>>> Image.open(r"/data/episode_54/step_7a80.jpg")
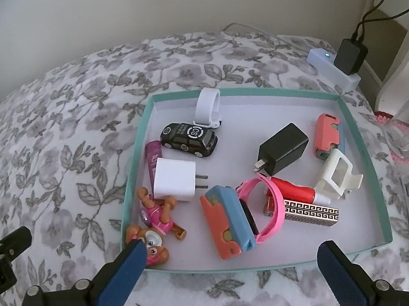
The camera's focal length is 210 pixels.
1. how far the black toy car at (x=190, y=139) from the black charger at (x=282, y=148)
Straight line: 10.3 cm.
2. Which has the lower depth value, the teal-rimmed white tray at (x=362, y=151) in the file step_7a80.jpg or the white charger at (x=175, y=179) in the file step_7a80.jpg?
It looks like the white charger is nearer.
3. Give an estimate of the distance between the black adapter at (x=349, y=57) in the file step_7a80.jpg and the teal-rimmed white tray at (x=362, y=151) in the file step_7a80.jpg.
The distance is about 18.7 cm.
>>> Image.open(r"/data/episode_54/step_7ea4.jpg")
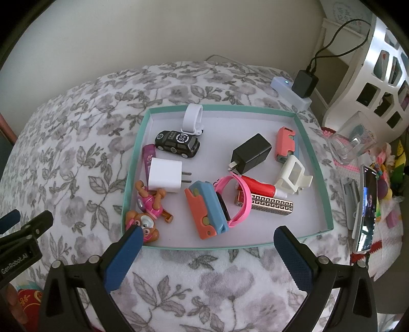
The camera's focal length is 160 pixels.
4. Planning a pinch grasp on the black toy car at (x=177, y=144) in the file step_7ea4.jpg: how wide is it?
3.4 cm or so.
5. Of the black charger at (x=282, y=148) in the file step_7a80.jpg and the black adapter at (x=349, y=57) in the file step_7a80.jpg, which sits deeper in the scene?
The black adapter is the farther one.
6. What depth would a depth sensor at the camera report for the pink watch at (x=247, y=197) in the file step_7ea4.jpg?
About 17.6 cm from the camera.
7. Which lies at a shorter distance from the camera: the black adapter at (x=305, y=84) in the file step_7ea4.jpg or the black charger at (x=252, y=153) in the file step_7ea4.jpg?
Closer: the black charger
